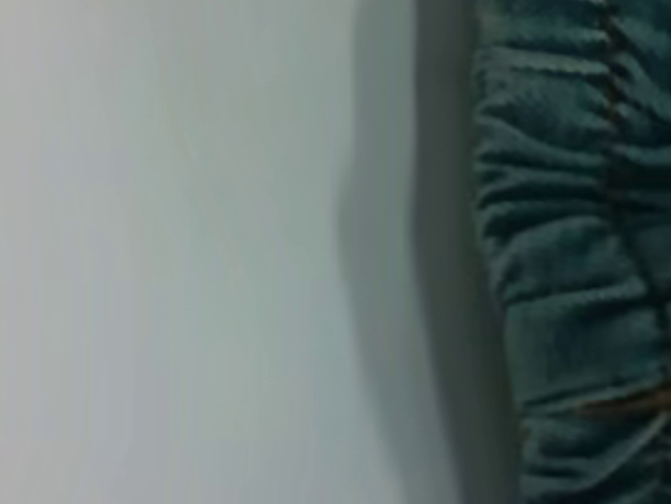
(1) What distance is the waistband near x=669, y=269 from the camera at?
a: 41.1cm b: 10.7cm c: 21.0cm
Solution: c
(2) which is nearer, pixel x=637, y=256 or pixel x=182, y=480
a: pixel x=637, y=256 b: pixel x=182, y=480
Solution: b
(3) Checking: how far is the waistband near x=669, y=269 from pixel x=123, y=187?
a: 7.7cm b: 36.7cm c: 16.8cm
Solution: a
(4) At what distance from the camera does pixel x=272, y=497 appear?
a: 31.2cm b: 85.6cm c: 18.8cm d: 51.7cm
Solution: c
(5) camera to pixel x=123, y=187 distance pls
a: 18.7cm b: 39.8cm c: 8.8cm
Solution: a
